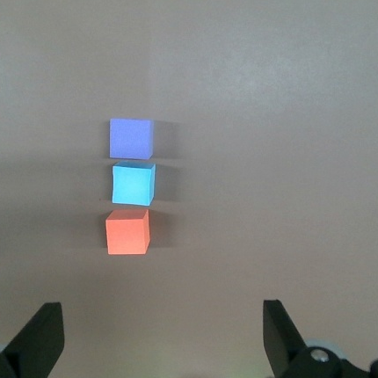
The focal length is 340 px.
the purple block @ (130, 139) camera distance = 51.9cm
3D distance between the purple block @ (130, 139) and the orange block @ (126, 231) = 15.1cm
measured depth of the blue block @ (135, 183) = 53.9cm
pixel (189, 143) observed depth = 58.0cm
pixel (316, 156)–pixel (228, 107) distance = 17.4cm
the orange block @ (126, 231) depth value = 55.8cm
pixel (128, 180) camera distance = 53.9cm
